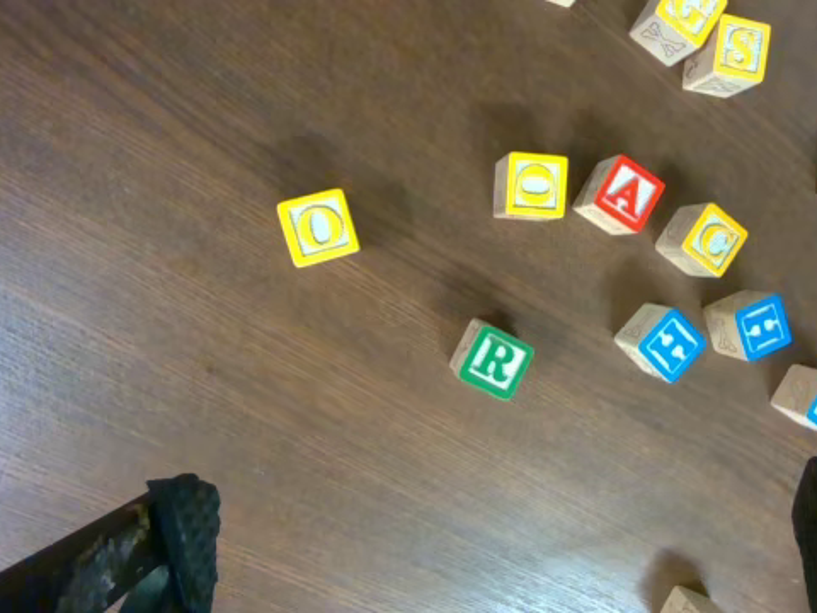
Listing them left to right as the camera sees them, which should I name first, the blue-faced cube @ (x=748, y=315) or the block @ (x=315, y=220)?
the block
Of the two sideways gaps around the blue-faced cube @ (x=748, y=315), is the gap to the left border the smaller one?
no
